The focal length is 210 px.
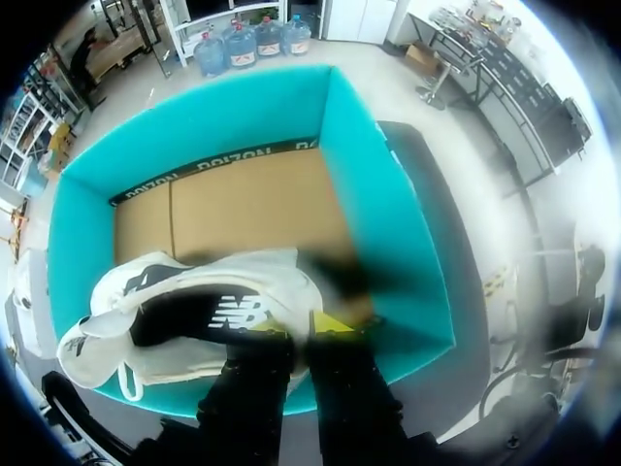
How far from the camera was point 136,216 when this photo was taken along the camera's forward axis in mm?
260

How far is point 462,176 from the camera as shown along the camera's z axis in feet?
4.13

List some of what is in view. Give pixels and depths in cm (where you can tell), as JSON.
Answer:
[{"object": "shoebox", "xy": [387, 222], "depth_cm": 17.2}, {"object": "shoe", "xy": [185, 310]}]

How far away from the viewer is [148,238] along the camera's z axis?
25.6cm

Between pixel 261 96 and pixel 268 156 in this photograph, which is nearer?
pixel 261 96

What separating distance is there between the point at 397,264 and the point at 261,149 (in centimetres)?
23.7

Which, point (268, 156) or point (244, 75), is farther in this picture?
point (268, 156)

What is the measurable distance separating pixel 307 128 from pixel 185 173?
7.83 inches

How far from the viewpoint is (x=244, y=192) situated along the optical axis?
28.0 cm

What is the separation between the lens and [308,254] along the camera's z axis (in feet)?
0.86

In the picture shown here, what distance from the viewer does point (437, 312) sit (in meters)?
0.12

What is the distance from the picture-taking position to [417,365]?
0.334 ft

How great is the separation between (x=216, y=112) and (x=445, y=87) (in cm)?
287.3

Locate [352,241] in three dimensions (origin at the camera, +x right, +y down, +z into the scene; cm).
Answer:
(6.5, 0.8, 26.8)

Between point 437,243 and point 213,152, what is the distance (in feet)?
1.21

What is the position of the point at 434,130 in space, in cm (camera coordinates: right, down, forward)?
(114.1, -91.7, 135.5)

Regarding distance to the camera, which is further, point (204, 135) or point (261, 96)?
point (204, 135)

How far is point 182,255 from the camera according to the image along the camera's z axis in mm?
256
